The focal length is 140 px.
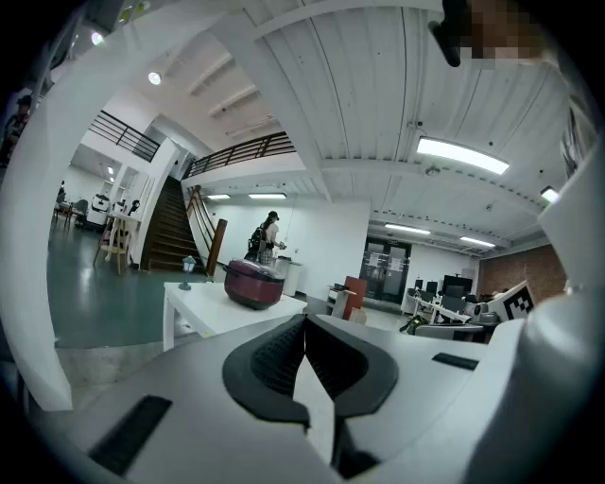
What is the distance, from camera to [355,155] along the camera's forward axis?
6.514 ft

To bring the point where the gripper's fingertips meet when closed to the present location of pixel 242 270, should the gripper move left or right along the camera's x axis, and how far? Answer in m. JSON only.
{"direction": "left", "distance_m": 0.318}

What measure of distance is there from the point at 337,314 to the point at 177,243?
3.788 m

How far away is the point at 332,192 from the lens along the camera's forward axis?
328.9cm

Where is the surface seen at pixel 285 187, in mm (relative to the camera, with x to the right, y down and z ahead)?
(-445, -1494, 3614)

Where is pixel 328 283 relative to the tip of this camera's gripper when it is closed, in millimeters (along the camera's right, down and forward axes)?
(594, 834, 3019)

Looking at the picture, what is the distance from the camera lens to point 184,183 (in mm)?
4364

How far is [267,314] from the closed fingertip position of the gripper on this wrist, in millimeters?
720

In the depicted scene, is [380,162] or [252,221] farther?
[252,221]

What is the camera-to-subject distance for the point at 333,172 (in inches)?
100.98

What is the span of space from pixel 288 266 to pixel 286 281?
33.7 cm

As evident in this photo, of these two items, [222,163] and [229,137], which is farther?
[229,137]

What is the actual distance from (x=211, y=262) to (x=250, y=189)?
8.271ft

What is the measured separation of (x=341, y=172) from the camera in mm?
2495

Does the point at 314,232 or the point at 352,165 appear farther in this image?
the point at 314,232

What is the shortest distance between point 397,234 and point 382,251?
1.133 meters

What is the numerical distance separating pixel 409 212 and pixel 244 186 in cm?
473.0

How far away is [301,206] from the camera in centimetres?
372.7

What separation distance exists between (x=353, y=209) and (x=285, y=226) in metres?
1.765

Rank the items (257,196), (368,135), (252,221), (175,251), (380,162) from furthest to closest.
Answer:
(252,221) → (257,196) → (175,251) → (380,162) → (368,135)

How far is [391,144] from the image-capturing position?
1.545 meters

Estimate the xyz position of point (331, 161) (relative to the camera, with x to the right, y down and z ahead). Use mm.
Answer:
(502, -1413, 2204)

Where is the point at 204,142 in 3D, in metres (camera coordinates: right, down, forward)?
(-4.536, -4.764, 5.060)

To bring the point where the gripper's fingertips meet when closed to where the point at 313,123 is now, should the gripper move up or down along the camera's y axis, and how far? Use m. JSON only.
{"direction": "up", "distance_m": 1.676}

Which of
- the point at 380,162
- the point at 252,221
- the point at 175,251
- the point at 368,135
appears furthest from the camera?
the point at 252,221

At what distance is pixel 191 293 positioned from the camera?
64.6 cm

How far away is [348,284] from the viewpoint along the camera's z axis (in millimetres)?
2889
